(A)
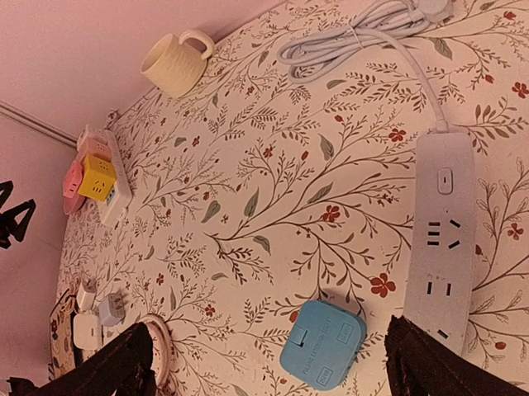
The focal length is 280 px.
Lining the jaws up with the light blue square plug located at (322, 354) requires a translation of 41 mm to the right and 97 mm down.
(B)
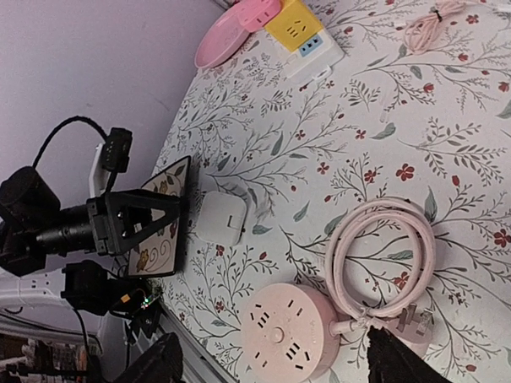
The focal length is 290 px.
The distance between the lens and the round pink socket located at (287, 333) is 239 mm.
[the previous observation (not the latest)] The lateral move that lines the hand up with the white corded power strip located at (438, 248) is 108 mm to the right.
